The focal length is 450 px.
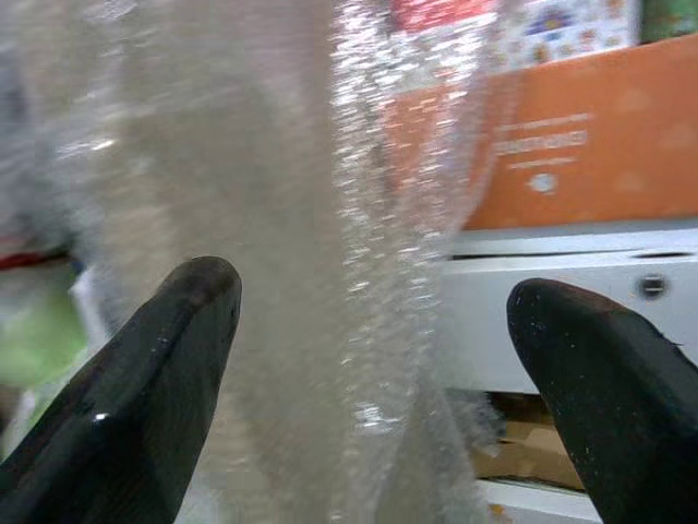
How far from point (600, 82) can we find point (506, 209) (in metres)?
0.12

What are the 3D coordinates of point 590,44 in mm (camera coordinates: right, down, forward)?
(176, -162, 321)

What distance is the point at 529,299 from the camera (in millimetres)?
93

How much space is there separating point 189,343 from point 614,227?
380 mm

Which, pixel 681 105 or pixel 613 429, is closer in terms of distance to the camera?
pixel 613 429

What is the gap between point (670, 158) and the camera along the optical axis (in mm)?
324

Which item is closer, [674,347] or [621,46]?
[674,347]

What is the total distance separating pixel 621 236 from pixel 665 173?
57 mm

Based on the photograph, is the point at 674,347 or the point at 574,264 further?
the point at 574,264

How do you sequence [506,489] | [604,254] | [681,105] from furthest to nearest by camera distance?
1. [506,489]
2. [604,254]
3. [681,105]

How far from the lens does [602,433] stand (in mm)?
70

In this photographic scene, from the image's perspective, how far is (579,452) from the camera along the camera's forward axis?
0.08 m

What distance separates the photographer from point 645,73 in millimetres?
307

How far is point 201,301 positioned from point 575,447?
0.07 metres

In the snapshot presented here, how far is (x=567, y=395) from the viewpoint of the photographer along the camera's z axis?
8.0cm

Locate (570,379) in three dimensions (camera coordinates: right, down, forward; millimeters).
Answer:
(39, 21, 79)

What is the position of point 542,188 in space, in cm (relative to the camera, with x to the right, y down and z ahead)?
(15.8, -6.2, 36.3)

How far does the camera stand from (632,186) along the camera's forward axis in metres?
0.34

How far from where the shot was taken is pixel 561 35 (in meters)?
0.33

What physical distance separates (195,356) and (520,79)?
0.34m

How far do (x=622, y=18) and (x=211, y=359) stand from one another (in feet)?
1.23

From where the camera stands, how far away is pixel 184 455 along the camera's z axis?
72 millimetres

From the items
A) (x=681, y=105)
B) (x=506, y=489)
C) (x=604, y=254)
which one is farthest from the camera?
(x=506, y=489)
